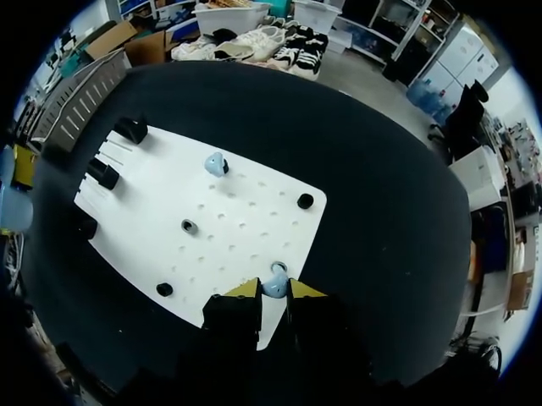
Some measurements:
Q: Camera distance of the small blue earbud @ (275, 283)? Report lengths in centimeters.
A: roughly 11.1 cm
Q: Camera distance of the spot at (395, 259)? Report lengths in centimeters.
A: roughly 16.5 cm
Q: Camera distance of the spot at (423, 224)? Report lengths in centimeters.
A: roughly 18.2 cm
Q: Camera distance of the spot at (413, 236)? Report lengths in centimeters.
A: roughly 17.5 cm
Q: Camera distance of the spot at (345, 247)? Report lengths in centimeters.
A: roughly 16.1 cm
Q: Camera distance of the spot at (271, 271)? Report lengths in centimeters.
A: roughly 14.1 cm
